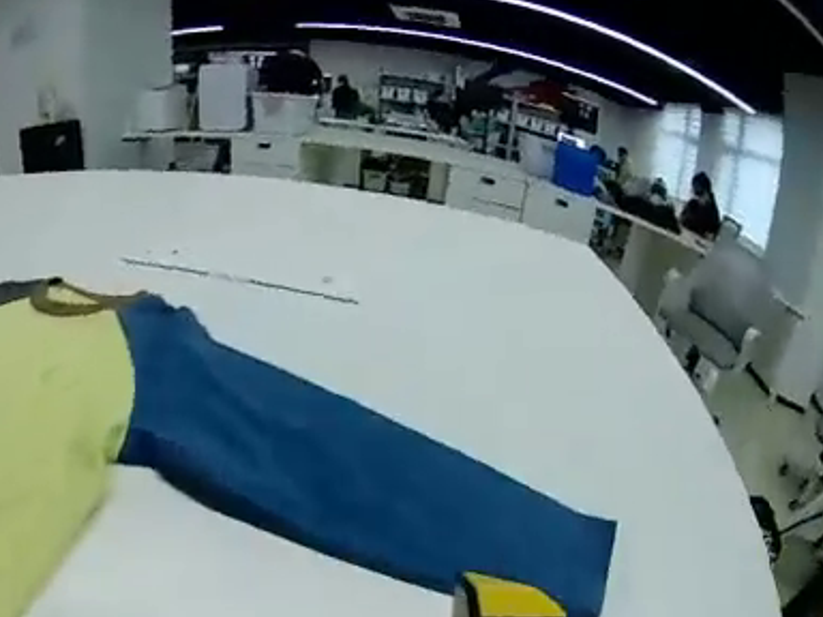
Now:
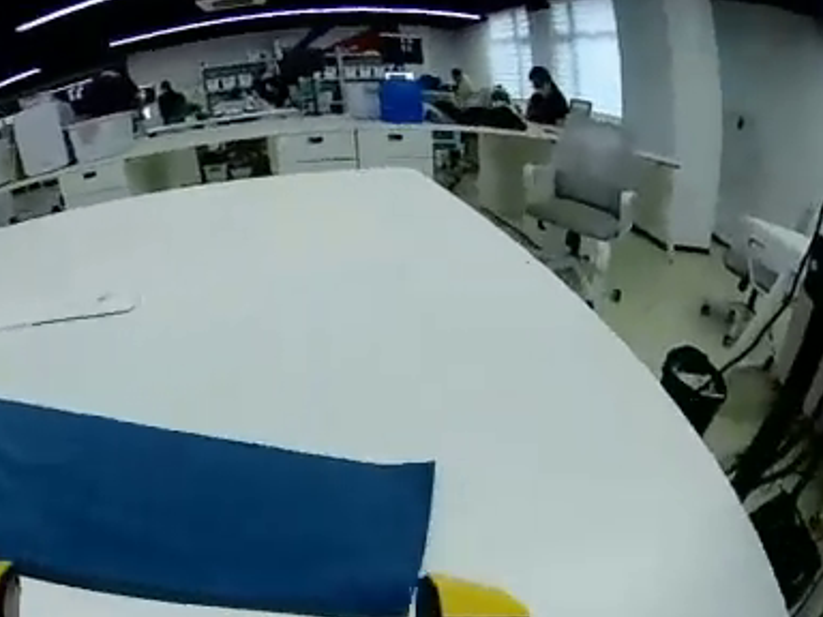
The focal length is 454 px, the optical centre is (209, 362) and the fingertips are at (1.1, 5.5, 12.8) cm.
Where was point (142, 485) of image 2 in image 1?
[393, 474]
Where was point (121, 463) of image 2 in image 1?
[371, 448]
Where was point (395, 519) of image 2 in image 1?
[585, 565]
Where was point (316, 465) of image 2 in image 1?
[530, 498]
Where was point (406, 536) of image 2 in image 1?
[592, 582]
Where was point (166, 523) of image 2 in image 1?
[416, 516]
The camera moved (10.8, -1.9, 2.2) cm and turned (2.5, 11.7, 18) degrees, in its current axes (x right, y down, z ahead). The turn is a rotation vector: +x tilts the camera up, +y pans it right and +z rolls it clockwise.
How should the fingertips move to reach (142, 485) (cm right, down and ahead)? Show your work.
Match in image 1: (393, 474)
Lens distortion: too large to triangulate
Depth ≈ 23.1 cm
Right of the camera ≈ -3.5 cm
Down from the camera ≈ 6.4 cm
From the fingertips = (right, down, depth) - fingertips = (-3.5, 6.4, 23.1) - (1.1, 5.5, 12.8) = (-4.6, 0.9, 10.3) cm
Between the fingers? no
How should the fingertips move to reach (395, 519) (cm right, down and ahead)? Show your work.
Match in image 1: (585, 565)
Lens distortion: too large to triangulate
Depth ≈ 18.3 cm
Right of the camera ≈ 8.4 cm
Down from the camera ≈ 7.0 cm
From the fingertips = (right, down, depth) - fingertips = (8.4, 7.0, 18.3) - (1.1, 5.5, 12.8) = (7.3, 1.5, 5.5) cm
Between the fingers? no
